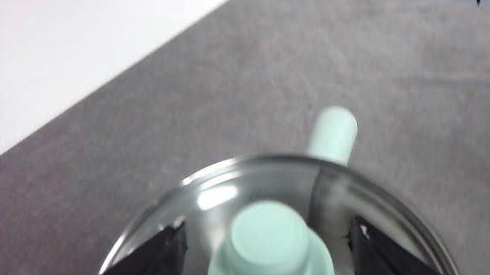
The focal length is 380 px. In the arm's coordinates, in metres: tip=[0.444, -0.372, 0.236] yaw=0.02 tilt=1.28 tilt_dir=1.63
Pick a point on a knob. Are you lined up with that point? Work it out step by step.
Knob: pixel (271, 268)
Going straight down, the gripper lands at: (277, 257)
Gap right in the picture ≈ -0.002 m
Gap up in the picture ≈ -0.003 m
Picture right, in the arm's axes = (cos(yaw), sin(yaw)) = (cos(0.02), sin(0.02)) = (1.000, 0.020)
Picture up, in the arm's axes = (-sin(yaw), cos(yaw)) = (-0.020, 1.000)
Move = gap right * picture right + gap up * picture up = -0.002 * (1.000, 0.020) + (-0.003) * (-0.020, 1.000) = (-0.002, -0.003) m
New position = tip + move = (0.444, -0.372) + (-0.002, -0.003) = (0.442, -0.375) m
Distance to move = sqrt((-0.002)^2 + (-0.003)^2) = 0.004 m
Lined up (within 0.02 m)? 0.004 < 0.02, so yes
